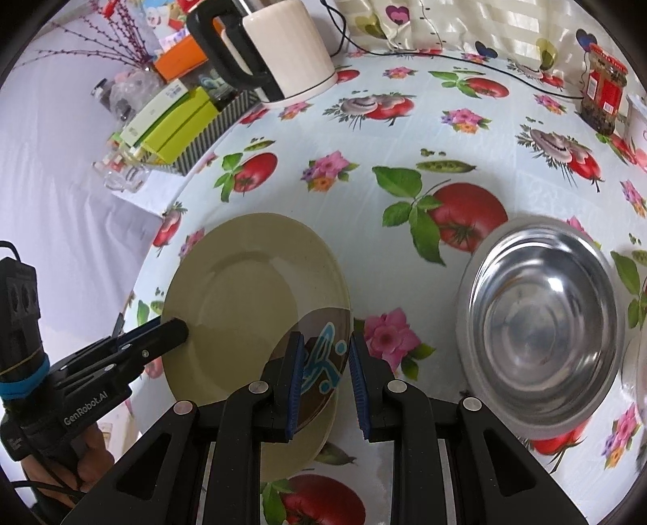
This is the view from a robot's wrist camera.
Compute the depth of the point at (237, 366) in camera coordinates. About 14.2 centimeters.
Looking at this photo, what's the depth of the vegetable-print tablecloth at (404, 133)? About 22.1 centimeters.
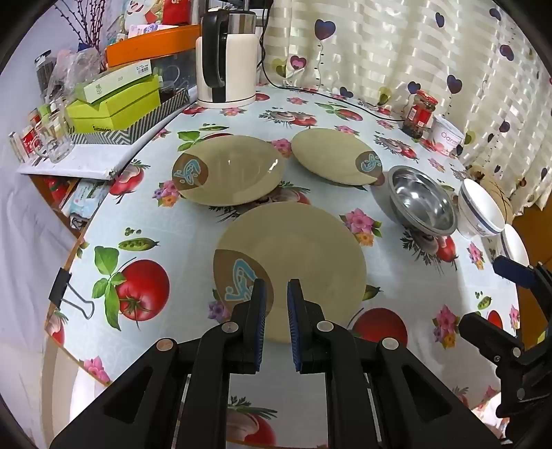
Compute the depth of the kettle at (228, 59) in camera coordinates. About 31.4 centimeters.
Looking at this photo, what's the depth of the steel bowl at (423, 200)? About 28.0 centimeters.
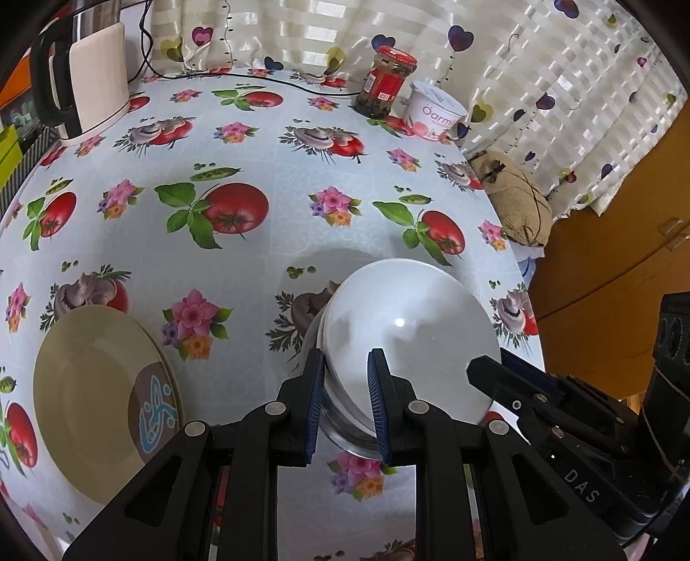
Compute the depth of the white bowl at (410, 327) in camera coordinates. About 17.3 centimeters.
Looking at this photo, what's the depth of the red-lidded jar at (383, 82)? About 32.8 centimeters.
